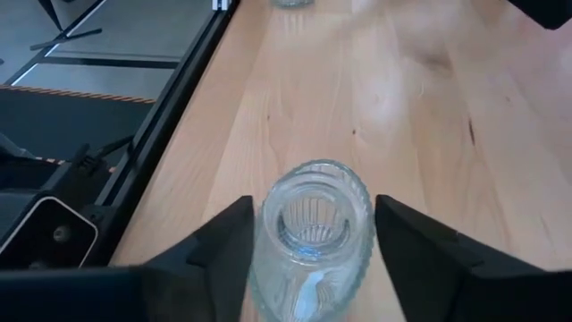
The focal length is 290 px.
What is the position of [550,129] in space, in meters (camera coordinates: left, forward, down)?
(-0.198, 0.216, -0.023)

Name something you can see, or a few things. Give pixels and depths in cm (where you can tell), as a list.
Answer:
- table [420,106]: 23.7 cm
- clear vase [311,234]

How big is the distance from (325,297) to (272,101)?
17.7cm

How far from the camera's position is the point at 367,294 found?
154 millimetres

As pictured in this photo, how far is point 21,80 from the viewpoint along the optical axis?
1617 mm

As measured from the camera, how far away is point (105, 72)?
1.62m

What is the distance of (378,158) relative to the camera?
20.8 centimetres

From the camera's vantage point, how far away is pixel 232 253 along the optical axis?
0.07 meters

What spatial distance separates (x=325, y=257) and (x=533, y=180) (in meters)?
0.17

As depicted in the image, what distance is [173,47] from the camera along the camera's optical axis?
5.717ft

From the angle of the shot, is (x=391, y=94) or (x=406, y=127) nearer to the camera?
(x=406, y=127)

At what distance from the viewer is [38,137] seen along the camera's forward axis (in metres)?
1.28

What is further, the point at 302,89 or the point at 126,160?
the point at 302,89

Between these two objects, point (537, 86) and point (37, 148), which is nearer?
point (537, 86)

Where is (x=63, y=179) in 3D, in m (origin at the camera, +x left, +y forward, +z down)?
(0.121, 0.158, 0.010)

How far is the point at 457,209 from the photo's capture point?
0.593 ft

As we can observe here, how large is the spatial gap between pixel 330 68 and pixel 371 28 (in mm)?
86

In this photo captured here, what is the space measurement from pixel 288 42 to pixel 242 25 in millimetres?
67
